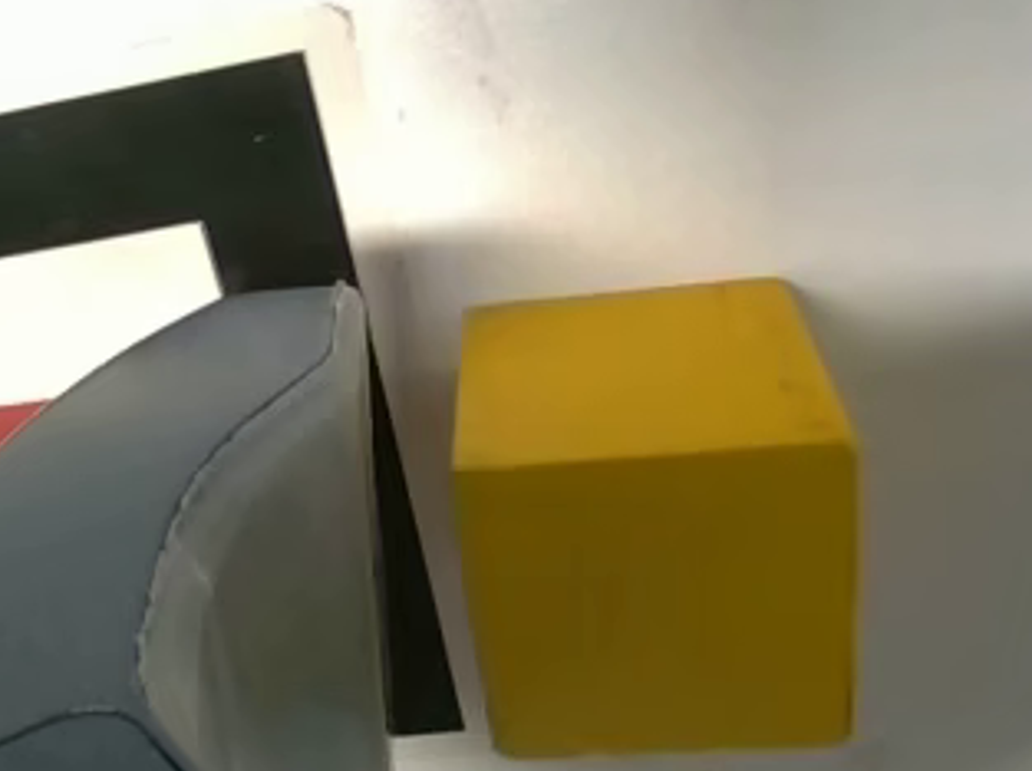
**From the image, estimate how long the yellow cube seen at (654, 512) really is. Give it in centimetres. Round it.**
6 centimetres

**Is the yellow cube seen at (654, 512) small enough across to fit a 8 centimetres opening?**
Yes

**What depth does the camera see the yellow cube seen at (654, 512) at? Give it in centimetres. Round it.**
13 centimetres

